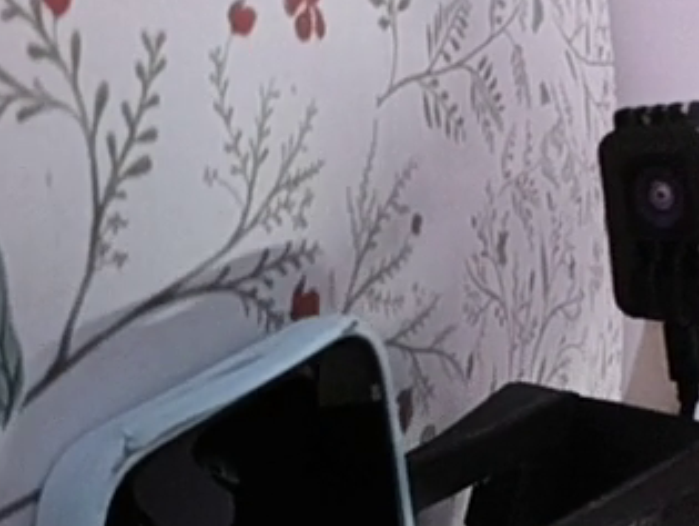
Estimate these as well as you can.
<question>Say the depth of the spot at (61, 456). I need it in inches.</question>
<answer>3.5 in or so.</answer>
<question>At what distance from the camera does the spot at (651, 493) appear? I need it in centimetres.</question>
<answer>Estimated at 13.2 cm.</answer>
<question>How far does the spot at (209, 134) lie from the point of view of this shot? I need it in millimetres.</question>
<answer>Looks like 117 mm.</answer>
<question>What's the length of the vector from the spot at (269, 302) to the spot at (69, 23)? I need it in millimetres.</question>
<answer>Close to 61 mm.</answer>
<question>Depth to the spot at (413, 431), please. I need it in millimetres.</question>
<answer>Approximately 192 mm.</answer>
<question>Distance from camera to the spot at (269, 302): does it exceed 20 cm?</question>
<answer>No</answer>
